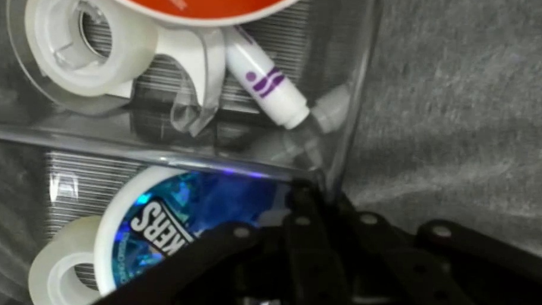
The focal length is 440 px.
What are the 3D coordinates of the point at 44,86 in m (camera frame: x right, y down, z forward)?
(-0.095, -0.028, 0.177)

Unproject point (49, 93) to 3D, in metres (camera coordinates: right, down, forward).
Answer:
(-0.094, -0.025, 0.177)

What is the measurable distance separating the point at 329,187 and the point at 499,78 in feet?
0.344

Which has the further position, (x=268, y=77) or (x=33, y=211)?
(x=33, y=211)

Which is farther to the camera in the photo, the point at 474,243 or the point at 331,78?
the point at 331,78

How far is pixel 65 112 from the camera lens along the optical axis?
18.2cm

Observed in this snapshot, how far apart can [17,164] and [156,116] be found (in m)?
0.068

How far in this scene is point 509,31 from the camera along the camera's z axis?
0.654ft

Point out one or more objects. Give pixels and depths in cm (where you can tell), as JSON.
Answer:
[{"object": "slim white marker", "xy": [267, 82], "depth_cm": 17.0}, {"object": "curved tape dispenser", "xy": [131, 40]}]

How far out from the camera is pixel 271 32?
18.4 centimetres

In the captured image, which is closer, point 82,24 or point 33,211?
point 82,24

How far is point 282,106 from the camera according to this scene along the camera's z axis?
0.172 meters

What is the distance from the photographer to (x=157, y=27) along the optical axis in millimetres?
162

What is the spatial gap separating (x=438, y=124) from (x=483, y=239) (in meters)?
0.095

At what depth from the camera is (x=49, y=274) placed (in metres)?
0.181

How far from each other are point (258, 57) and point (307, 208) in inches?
2.52

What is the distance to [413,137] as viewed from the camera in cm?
20.8

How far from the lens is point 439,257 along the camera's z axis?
4.64 inches
